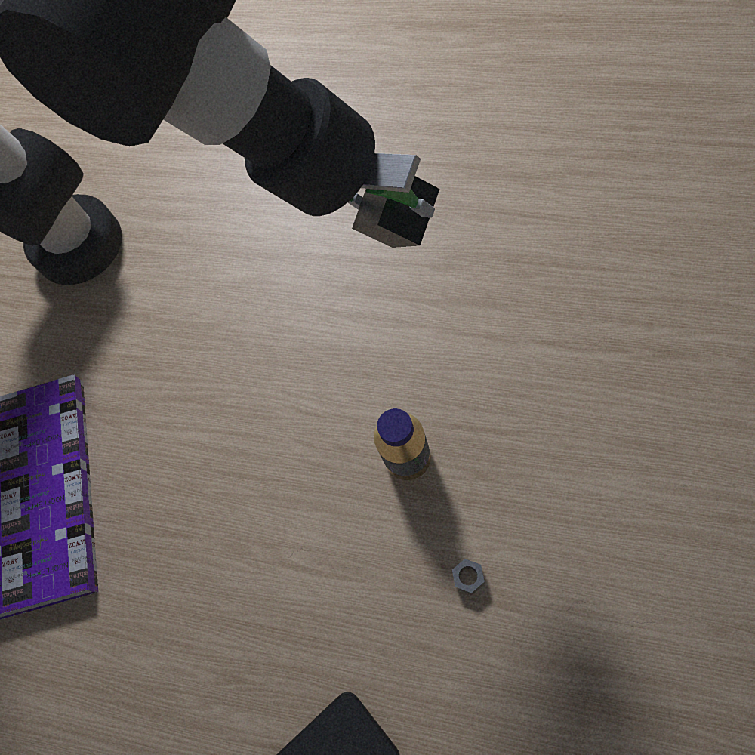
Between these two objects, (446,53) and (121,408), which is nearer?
(121,408)

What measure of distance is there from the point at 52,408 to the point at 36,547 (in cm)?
14.4

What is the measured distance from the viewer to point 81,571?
0.709 metres

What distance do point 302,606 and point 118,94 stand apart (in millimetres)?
480

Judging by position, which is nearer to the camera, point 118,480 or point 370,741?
point 370,741

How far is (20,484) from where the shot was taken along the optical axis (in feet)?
2.481

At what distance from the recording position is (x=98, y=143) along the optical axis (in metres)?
0.955

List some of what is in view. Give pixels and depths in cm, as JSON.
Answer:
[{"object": "nut", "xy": [463, 567], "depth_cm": 66.0}]

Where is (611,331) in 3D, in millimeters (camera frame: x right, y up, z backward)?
(230, 45, -741)

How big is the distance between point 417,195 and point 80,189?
22.70 inches

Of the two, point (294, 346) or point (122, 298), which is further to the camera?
point (122, 298)

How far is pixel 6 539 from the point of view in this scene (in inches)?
28.91

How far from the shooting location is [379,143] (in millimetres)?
882

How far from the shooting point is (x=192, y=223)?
87.9 cm

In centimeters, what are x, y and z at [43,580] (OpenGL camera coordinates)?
(-31.4, -19.1, -71.1)

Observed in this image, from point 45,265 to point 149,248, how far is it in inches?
4.48

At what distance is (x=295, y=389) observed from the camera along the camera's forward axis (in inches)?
30.36

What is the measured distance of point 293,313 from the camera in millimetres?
808
